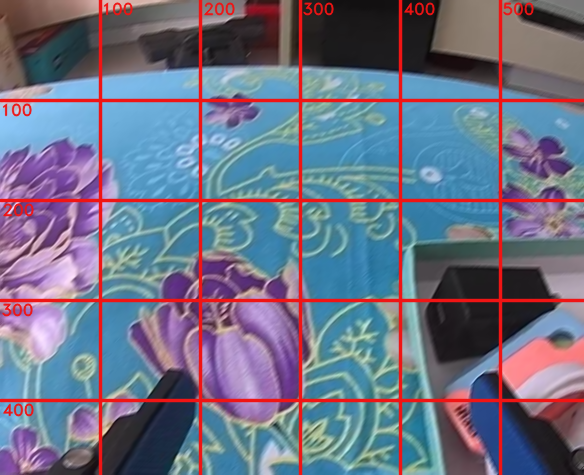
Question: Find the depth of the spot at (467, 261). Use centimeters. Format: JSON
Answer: {"estimate_cm": 20}

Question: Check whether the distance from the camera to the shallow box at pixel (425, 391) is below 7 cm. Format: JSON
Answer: {"estimate": false}

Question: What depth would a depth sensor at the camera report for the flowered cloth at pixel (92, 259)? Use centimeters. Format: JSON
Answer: {"estimate_cm": 22}

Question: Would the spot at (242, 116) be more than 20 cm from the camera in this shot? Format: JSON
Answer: {"estimate": true}

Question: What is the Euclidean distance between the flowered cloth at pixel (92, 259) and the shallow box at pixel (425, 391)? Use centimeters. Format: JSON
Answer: {"estimate_cm": 19}

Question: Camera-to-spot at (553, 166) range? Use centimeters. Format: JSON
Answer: {"estimate_cm": 27}

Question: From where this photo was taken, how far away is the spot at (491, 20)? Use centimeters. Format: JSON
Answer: {"estimate_cm": 102}

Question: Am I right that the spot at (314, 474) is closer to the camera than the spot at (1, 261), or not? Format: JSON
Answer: {"estimate": true}

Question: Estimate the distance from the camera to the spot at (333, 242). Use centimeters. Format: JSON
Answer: {"estimate_cm": 23}

